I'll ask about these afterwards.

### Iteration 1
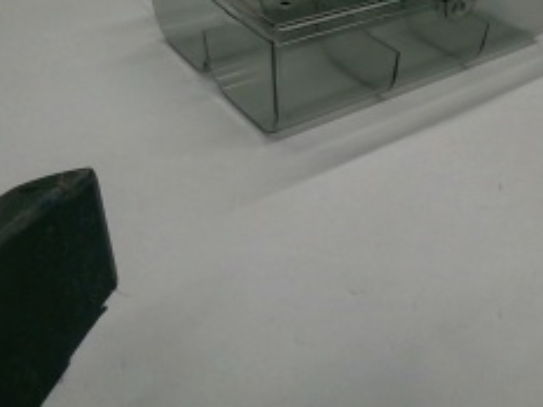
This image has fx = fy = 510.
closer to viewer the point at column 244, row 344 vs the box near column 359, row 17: the point at column 244, row 344

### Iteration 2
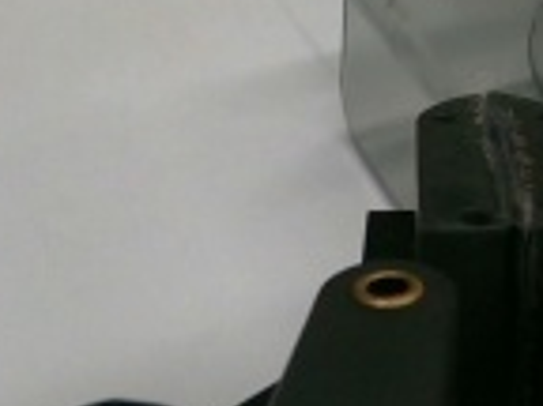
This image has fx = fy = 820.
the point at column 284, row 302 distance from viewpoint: 19 cm
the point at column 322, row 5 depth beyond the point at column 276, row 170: 5 cm
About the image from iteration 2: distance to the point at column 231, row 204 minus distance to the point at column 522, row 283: 13 cm

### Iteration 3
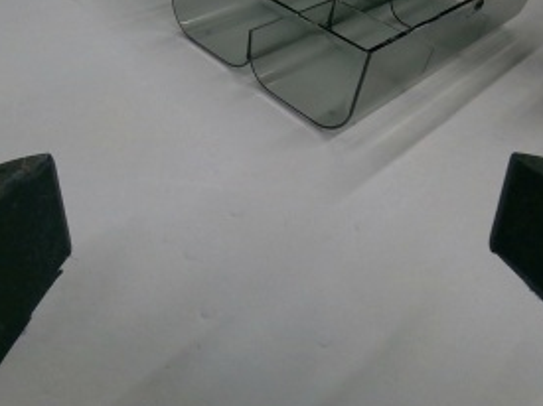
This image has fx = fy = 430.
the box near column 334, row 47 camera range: 17 cm

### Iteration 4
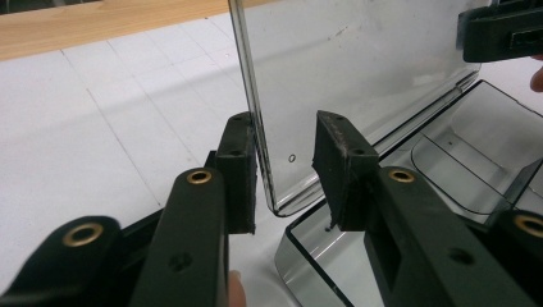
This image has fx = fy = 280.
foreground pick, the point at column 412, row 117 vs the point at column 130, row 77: the point at column 412, row 117
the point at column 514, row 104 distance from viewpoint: 18 cm
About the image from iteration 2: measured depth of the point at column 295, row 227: 21 cm
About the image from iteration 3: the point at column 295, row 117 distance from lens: 20 cm
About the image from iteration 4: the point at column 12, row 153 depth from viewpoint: 15 cm
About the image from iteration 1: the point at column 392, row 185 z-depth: 19 cm
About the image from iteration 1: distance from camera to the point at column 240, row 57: 21 cm
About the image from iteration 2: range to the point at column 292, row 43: 25 cm
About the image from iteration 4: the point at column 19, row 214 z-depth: 13 cm
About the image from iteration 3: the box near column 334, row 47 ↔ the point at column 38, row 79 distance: 14 cm
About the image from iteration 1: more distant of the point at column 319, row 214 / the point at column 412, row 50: the point at column 412, row 50
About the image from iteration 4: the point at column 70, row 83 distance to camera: 19 cm
